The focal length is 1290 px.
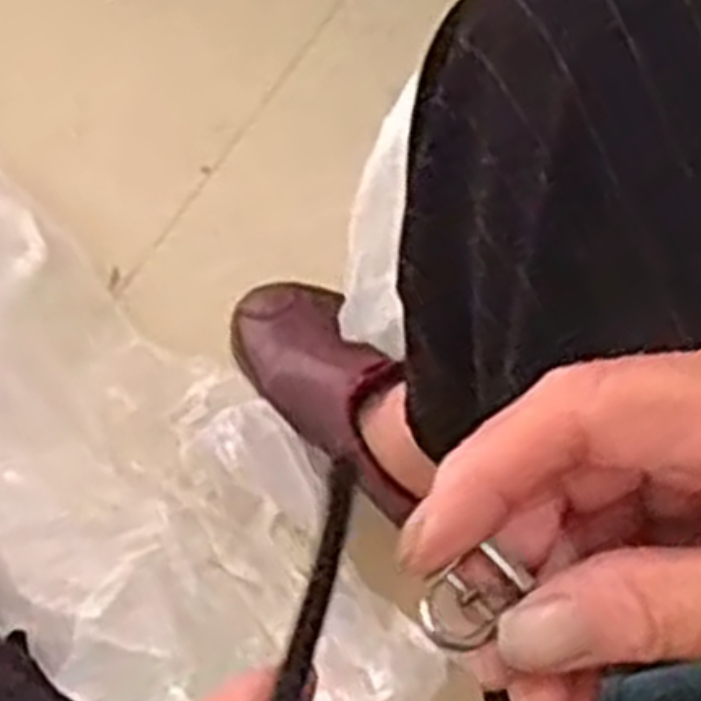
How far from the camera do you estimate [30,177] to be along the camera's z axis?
944 millimetres

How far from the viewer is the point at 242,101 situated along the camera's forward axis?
38.18 inches

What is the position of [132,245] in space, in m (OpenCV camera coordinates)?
(-0.150, -0.072, 0.927)

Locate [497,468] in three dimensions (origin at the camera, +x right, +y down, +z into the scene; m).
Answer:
(0.026, 0.021, 0.229)

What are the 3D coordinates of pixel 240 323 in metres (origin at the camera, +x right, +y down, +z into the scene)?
(-0.071, -0.017, 0.865)

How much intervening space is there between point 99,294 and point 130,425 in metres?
0.104

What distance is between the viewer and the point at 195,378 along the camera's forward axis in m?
0.868

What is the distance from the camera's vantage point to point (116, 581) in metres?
0.771

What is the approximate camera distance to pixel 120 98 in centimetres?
98.0

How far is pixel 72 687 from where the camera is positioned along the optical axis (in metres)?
0.755

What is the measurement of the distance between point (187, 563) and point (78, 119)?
356 mm

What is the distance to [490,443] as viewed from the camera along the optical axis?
0.229 metres

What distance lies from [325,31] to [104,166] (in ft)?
0.627

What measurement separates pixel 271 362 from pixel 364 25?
295mm

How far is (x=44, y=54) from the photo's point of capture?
3.277ft

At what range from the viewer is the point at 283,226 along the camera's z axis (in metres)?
0.925
